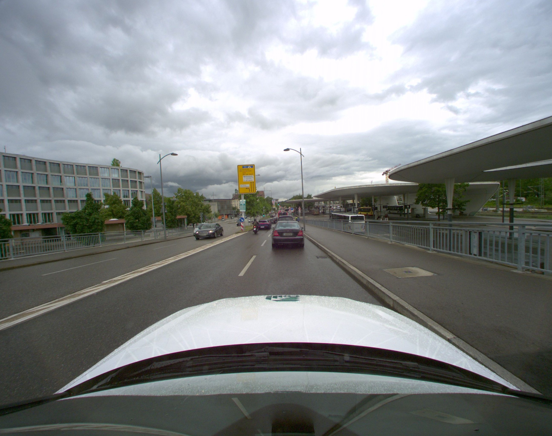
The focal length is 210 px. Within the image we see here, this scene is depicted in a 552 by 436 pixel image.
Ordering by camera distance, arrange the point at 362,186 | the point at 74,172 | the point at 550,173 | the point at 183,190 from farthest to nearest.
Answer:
the point at 74,172 > the point at 183,190 > the point at 362,186 > the point at 550,173

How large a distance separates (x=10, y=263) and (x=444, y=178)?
1156 inches

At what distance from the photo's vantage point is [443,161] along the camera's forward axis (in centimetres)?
1320

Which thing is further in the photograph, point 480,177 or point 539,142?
point 480,177

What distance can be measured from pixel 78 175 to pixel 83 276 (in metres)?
83.7

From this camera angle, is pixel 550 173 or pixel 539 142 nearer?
pixel 539 142

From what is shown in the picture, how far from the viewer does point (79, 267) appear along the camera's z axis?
783 cm

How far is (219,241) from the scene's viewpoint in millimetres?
14708

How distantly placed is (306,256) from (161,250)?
8.64m

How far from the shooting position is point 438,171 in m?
15.5

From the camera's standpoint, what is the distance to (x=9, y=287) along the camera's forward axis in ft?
17.7

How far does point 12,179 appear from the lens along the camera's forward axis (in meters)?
53.1

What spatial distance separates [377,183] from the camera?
3350cm

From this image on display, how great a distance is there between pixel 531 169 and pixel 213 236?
3019 cm

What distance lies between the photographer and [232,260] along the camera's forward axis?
7560mm

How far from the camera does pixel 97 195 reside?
68426 millimetres

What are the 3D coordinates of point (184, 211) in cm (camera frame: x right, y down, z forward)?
(-2483, -138, 5398)

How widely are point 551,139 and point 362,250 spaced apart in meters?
9.18

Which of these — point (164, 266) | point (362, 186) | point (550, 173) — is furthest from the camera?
point (362, 186)

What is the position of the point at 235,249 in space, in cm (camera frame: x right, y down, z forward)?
(-220, 161, 1028)

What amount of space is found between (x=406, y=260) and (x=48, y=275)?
36.3 feet

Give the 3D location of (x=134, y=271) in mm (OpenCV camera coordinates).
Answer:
(-4632, 1715, 6560)
